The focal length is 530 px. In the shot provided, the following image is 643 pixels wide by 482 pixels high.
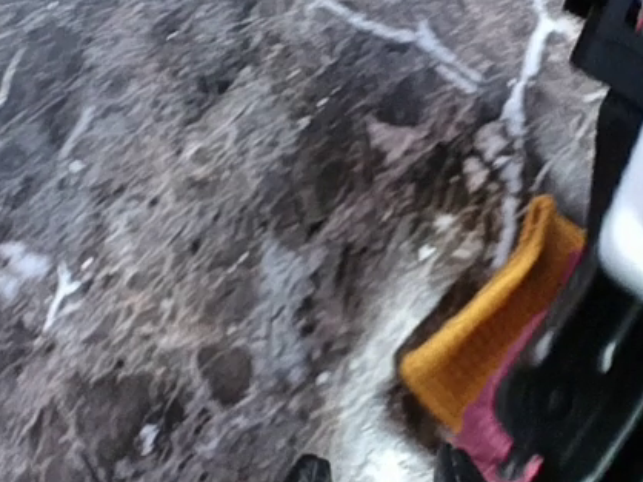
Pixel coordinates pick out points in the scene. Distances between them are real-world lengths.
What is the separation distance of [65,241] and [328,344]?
8.0 centimetres

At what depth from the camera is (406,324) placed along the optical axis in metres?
0.15

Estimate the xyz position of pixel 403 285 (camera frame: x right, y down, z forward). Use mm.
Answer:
(24, 13, 152)

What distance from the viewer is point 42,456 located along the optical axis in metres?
0.13

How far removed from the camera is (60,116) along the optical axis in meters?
0.14

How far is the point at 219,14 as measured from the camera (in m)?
0.16

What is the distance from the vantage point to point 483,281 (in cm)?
15.6

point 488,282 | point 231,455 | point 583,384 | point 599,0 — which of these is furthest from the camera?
point 488,282

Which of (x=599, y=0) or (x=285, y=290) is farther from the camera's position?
(x=285, y=290)

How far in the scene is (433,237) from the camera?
0.512ft

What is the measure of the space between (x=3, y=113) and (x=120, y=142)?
42 millimetres

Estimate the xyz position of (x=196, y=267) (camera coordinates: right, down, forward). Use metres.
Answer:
(-0.035, 0.007, 0.144)

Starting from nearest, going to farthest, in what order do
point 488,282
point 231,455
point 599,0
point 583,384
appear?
point 583,384 < point 599,0 < point 231,455 < point 488,282

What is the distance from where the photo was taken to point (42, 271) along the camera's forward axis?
137mm

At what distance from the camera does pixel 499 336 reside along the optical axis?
5.58 inches

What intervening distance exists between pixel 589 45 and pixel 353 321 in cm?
9.6

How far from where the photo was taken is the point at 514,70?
17.2 centimetres

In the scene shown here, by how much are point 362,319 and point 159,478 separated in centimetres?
7.3

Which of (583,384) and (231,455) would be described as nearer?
(583,384)

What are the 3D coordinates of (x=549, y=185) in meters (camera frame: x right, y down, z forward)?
(0.077, -0.018, 0.166)

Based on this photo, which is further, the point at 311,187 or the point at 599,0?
the point at 311,187

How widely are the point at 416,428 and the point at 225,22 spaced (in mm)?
138
